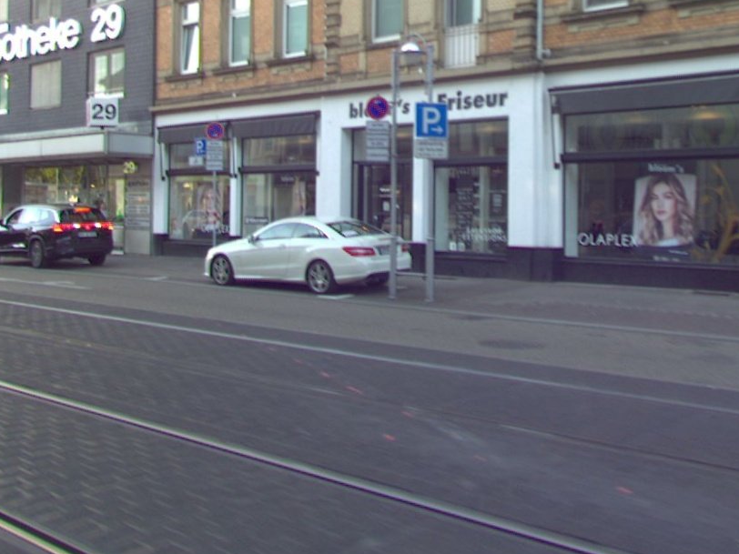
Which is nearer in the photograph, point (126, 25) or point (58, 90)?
point (126, 25)

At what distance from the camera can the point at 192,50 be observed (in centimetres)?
2651

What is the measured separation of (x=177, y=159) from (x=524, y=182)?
1295cm

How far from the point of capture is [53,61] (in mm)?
31051

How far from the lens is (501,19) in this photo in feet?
60.5

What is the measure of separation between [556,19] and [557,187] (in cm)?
329

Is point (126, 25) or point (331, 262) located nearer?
point (331, 262)

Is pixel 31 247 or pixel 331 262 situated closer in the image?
pixel 331 262

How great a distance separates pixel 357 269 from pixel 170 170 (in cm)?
1272

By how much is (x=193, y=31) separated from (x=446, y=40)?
989cm

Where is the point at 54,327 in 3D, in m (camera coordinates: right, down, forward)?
(-3.84, 0.58, 11.25)

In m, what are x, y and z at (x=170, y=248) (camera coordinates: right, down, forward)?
(-5.82, -0.81, 26.77)

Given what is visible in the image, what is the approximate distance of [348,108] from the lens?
70.6 ft

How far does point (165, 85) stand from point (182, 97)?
2.47ft

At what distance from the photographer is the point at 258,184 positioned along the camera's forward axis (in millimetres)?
25926

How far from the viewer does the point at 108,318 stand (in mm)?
12061

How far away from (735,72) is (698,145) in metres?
3.41

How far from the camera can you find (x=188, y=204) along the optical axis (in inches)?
1111

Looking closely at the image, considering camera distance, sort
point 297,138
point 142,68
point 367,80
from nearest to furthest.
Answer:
point 367,80, point 297,138, point 142,68

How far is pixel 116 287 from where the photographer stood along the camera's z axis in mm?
19387

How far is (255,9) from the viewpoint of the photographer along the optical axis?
23976 mm

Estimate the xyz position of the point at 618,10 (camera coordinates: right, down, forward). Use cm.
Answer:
(481, -498, 1701)

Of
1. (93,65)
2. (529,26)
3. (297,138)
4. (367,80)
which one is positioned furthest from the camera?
(93,65)
